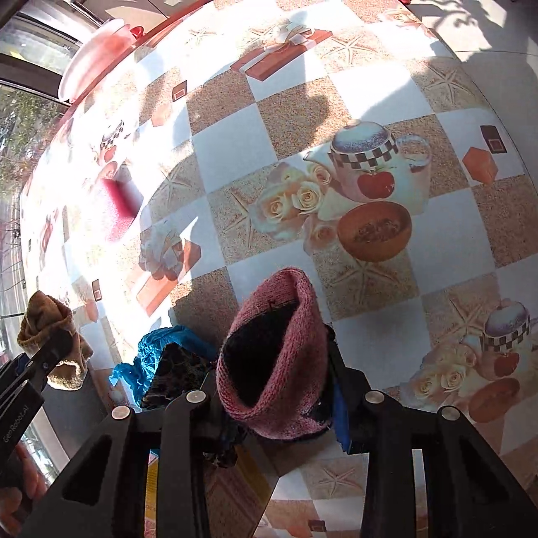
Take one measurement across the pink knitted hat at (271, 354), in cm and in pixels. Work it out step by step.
Physical size: about 3.9 cm
Edges: (219, 356), (326, 352)
Size in the image = sqrt((326 - 219)^2 + (356 - 352)^2) = 107 px
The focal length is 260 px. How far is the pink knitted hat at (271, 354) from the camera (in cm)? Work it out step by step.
Distance = focal length * physical size / size in the image = 260 * 3.9 / 107 = 9.5 cm
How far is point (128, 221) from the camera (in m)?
0.21
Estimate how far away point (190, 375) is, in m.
0.14
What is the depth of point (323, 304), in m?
0.18
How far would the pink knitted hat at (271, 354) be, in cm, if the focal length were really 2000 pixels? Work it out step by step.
Distance = focal length * physical size / size in the image = 2000 * 3.9 / 107 = 72.9 cm
